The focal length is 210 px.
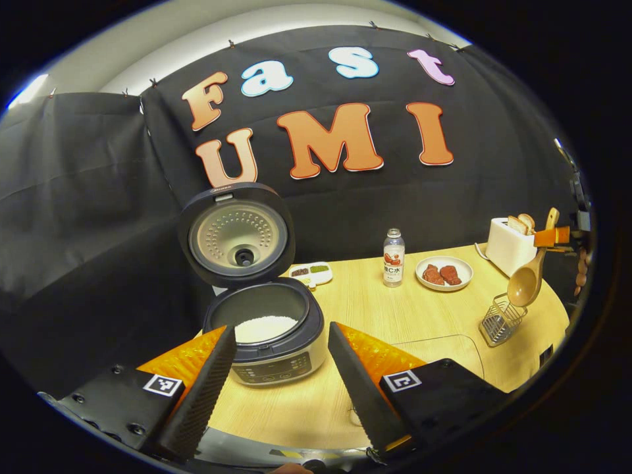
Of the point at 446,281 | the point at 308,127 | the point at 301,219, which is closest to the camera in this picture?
the point at 446,281

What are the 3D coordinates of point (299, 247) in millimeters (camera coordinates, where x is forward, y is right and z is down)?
(891, -68, 49)

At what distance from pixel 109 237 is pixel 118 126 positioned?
652 millimetres

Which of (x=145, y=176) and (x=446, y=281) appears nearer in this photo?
(x=446, y=281)

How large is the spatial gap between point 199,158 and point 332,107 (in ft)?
2.15

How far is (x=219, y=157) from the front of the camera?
0.79m

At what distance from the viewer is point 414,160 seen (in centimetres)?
68.3

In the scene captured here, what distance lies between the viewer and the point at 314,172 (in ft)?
2.48

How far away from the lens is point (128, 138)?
1.977 feet

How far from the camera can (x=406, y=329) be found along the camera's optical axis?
0.42 meters

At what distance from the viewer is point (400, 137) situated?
0.66m

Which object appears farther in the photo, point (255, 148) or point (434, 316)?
point (255, 148)

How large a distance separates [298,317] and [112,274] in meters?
0.70

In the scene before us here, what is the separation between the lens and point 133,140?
0.64 meters

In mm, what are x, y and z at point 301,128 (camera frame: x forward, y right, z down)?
(686, -34, -457)

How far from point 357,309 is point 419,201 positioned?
51.4 centimetres

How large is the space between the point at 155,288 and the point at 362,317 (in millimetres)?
843

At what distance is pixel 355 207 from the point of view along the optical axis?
788mm

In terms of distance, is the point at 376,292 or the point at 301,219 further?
the point at 301,219

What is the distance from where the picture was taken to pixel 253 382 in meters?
0.27

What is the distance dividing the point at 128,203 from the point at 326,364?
0.96 metres

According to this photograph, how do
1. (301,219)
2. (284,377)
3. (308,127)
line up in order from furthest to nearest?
(301,219)
(308,127)
(284,377)

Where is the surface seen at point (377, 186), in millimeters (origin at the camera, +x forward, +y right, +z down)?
(745, 235, -210)
